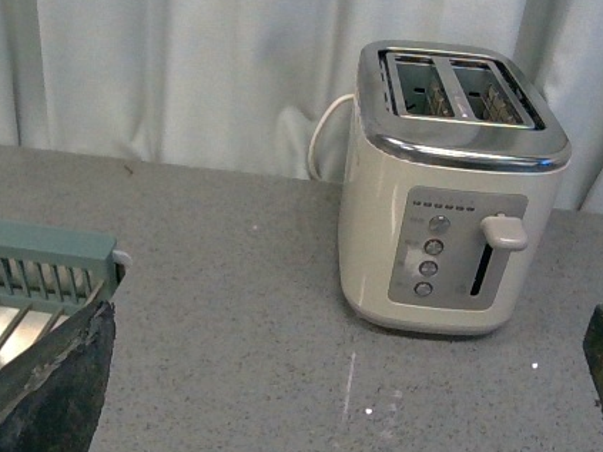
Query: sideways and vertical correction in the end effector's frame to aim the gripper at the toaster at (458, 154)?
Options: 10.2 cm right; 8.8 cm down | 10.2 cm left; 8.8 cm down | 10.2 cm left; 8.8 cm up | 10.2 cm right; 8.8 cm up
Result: 10.2 cm right; 8.8 cm down
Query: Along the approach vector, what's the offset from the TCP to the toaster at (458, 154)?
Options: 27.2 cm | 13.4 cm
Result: 27.2 cm
